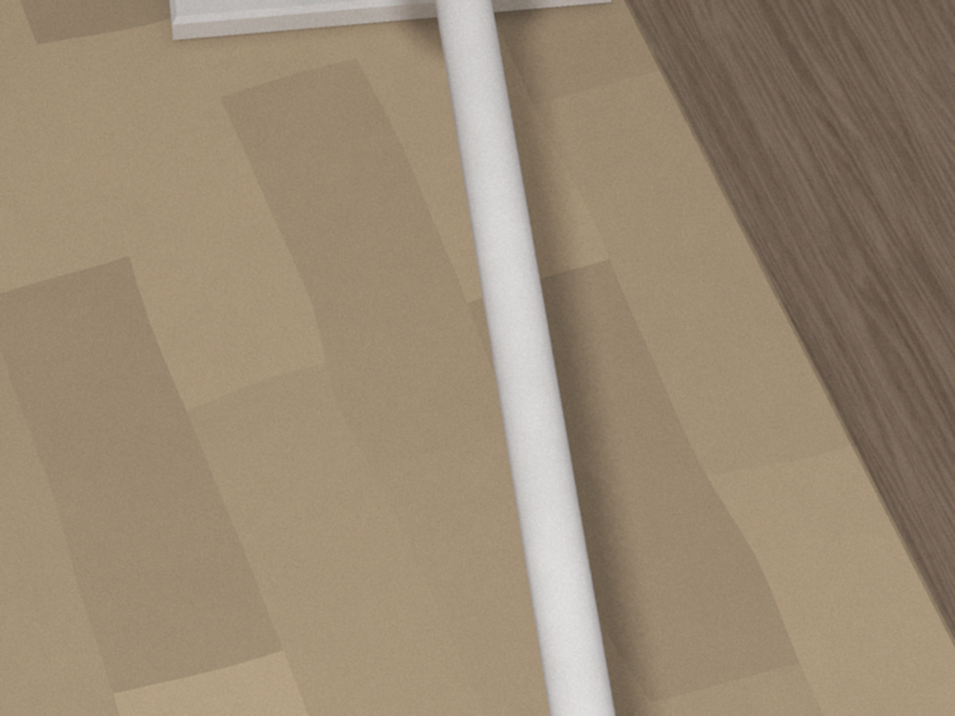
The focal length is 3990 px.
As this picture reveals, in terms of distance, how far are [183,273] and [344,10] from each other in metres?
0.13

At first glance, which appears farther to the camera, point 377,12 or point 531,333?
point 377,12

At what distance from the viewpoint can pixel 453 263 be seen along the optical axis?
137.9 centimetres

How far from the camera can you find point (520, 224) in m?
1.08

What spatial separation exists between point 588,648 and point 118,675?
314 mm

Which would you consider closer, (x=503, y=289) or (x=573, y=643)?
(x=573, y=643)

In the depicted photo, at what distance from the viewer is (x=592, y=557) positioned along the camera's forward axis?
51.23 inches

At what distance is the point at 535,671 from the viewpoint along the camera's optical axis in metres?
1.27

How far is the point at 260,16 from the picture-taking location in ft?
4.72

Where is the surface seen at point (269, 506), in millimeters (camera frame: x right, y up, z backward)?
(-68, -49, -1314)

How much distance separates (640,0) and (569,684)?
4.644 ft

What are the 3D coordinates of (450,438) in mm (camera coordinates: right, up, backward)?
(-9, -27, -1332)

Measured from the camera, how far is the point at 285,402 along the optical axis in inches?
52.79

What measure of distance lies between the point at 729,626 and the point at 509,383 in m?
0.26

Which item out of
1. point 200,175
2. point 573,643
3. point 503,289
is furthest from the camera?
point 200,175

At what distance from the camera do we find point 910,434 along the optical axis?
7.109 ft

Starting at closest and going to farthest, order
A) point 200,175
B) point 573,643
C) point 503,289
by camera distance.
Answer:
point 573,643, point 503,289, point 200,175

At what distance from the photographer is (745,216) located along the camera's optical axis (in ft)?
7.43

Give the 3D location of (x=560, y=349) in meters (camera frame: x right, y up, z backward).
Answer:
(0.028, 0.003, -1.356)

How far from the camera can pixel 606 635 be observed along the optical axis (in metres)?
1.28

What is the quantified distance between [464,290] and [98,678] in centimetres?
19.9

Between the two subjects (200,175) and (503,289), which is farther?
(200,175)

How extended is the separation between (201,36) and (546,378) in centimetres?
43.0
